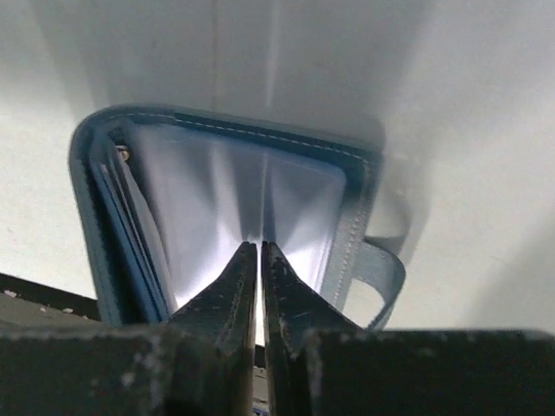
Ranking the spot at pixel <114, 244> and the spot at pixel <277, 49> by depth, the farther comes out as the spot at pixel <114, 244>.
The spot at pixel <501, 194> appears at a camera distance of 0.121 meters.
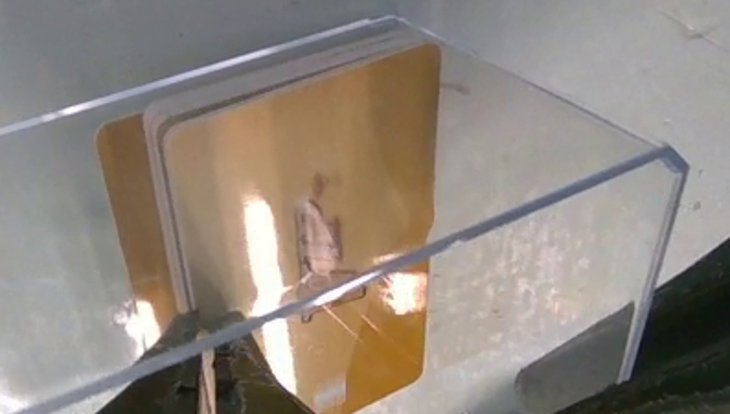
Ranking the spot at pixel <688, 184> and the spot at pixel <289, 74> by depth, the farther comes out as the spot at pixel <688, 184>.
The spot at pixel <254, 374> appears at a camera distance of 0.110 meters.
